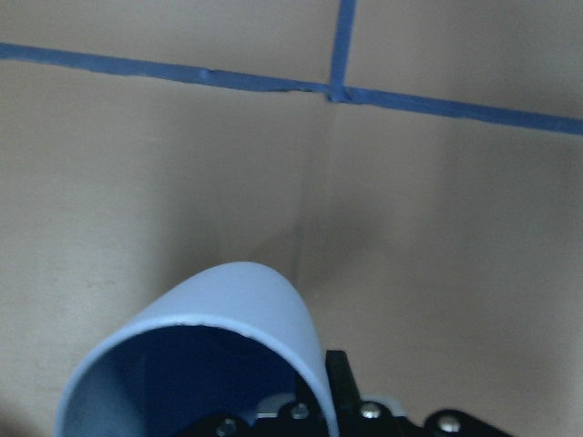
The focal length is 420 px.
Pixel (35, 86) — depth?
Its depth is about 24.3 centimeters.
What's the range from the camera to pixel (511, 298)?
Roughly 26.3 centimeters.
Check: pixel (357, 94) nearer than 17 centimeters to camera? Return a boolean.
false
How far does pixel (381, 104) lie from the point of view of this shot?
Looks like 25.4 centimeters.
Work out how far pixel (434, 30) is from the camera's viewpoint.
Roughly 25.4 centimeters from the viewpoint.
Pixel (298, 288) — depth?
The depth is 25.5 centimeters.
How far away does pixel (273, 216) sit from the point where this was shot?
25.3 centimeters.
